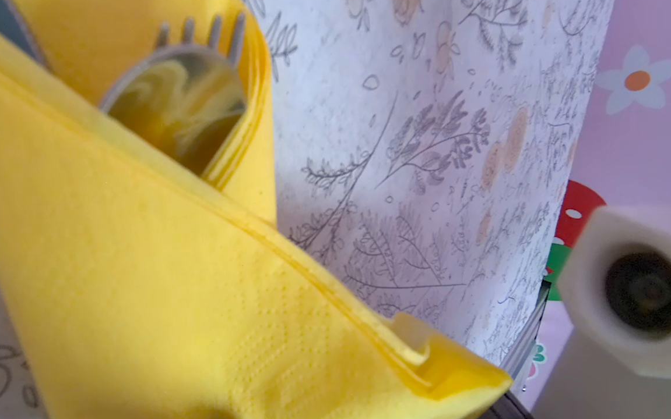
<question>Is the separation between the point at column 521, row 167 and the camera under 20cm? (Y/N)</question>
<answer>N</answer>
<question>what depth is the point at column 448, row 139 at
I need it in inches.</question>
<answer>7.6in</answer>
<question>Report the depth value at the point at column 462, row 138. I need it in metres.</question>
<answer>0.207m</answer>
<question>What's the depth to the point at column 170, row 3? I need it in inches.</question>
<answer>2.5in</answer>
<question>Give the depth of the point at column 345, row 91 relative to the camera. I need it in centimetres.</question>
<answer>11.9cm</answer>
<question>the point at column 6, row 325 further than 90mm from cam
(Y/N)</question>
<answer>N</answer>
